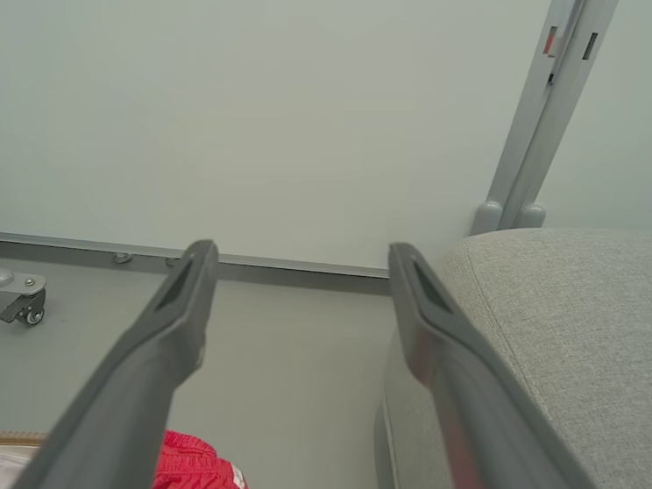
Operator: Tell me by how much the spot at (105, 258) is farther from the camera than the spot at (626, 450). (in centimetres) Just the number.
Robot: 60.5
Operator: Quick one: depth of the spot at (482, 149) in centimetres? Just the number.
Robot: 67.5
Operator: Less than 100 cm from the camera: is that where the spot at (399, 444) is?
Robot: yes
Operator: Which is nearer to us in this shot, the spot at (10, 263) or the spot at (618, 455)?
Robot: spot at (618, 455)
